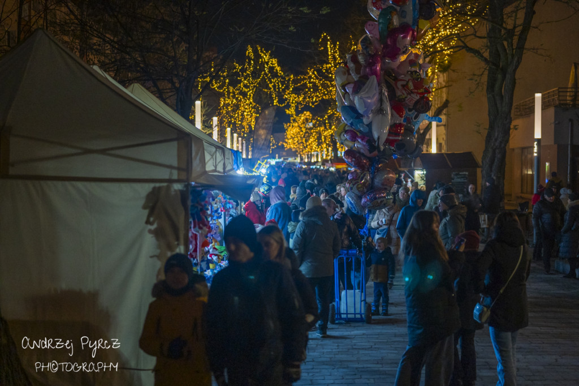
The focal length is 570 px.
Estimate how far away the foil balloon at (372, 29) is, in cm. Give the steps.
Opposite edges: (372, 21), (372, 37)
Actual size: about 28.7 cm
Size in the image = 37 - 21 = 16 px
Distance = focal length * actual size / size in the image = 570 * 28.7 / 16 = 1022.4 cm
